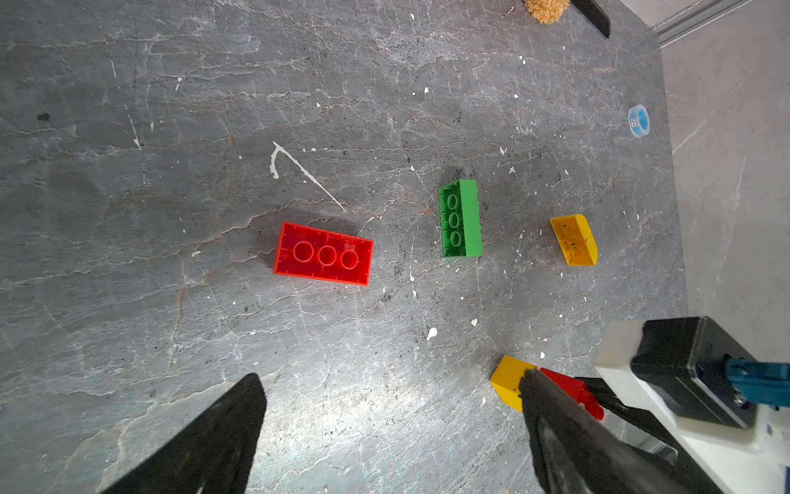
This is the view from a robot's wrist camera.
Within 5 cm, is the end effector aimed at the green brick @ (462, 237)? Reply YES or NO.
NO
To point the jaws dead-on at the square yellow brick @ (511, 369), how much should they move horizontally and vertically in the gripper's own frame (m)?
0.114 m right / 0.141 m down
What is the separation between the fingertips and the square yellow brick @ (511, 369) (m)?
0.219 m
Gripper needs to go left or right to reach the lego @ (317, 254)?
left
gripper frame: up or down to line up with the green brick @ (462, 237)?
down
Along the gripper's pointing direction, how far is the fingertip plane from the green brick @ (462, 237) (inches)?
6.1 in
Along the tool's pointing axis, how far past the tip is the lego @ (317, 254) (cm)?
9.9 cm
